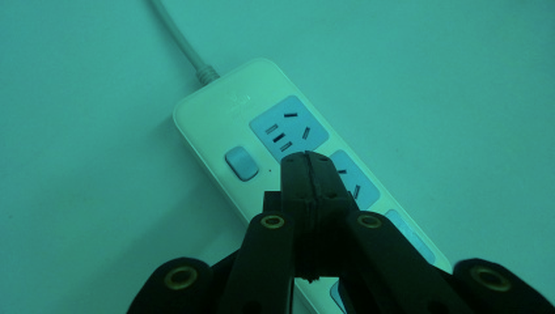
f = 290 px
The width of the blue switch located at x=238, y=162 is 1.2 cm.
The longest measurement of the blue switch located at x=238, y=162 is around 1.8 cm.
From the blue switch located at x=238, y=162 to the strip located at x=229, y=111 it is 3.1 cm.
